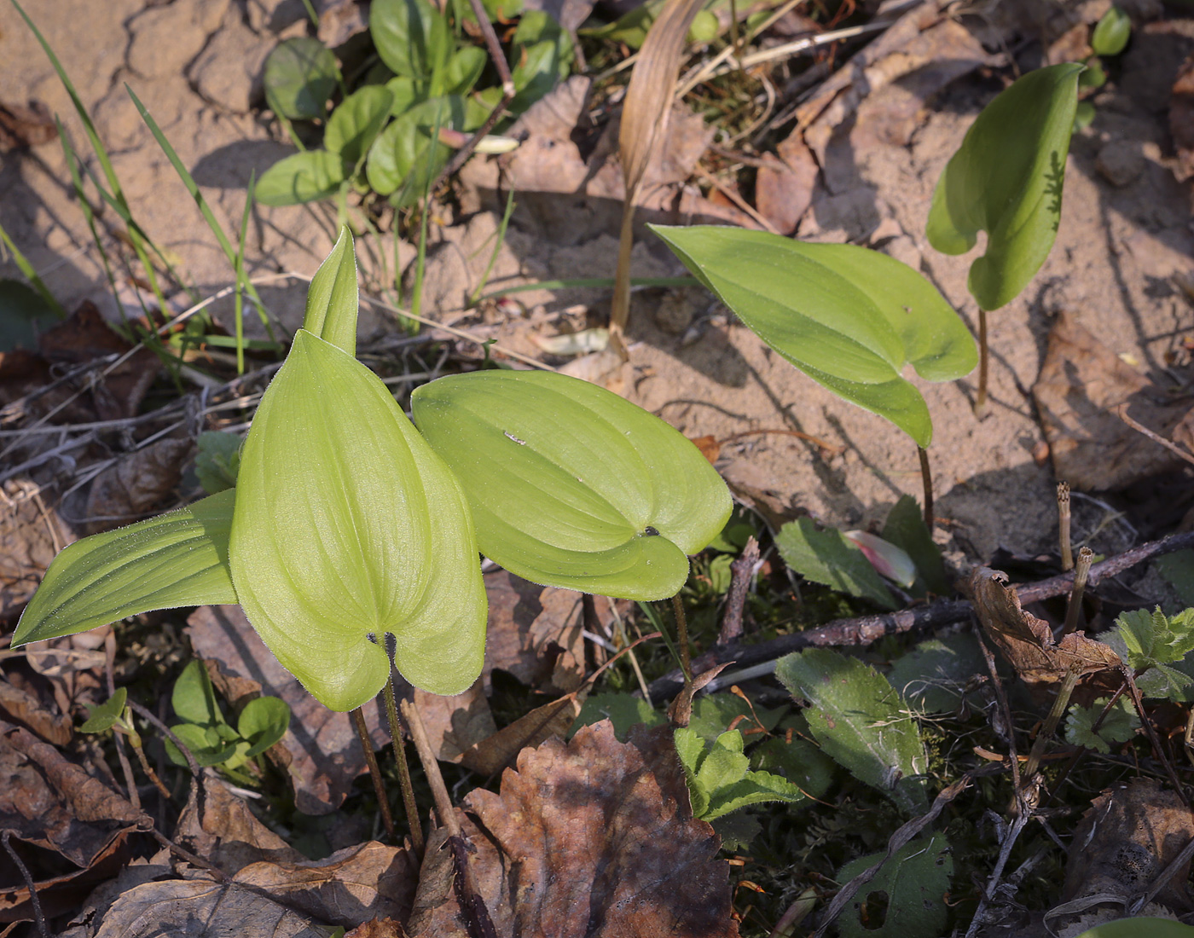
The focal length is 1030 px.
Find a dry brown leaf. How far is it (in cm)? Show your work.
Pixel: (310, 720)
Endpoints: (199, 609), (351, 785)
Size in the image = √((351 - 199)² + (785 - 609)²) = 233 px
Real size ≈ 5.0 cm
Depth = focal length · real size / size in the image = 1030 · 5.0 / 233 = 22.1 cm
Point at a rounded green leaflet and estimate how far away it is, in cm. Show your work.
Pixel: (351, 537)
Endpoints: (298, 333), (415, 684)
Size in the image = √((415 - 298)² + (684 - 333)²) = 370 px
Real size ≈ 5.6 cm
Depth = focal length · real size / size in the image = 1030 · 5.6 / 370 = 15.6 cm
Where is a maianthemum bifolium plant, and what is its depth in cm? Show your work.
Pixel: (402, 516)
Endpoints: (43, 581), (712, 468)
Size in the image = √((712 - 43)² + (581 - 468)²) = 678 px
Real size ≈ 10.6 cm
Depth = focal length · real size / size in the image = 1030 · 10.6 / 678 = 16.1 cm
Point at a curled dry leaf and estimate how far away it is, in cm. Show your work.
Pixel: (585, 850)
Endpoints: (427, 854), (716, 848)
Size in the image = √((716 - 427)² + (854 - 848)²) = 289 px
Real size ≈ 5.1 cm
Depth = focal length · real size / size in the image = 1030 · 5.1 / 289 = 18.2 cm
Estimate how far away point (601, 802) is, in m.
0.183
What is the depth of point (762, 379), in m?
0.274
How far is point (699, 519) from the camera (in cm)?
18.5
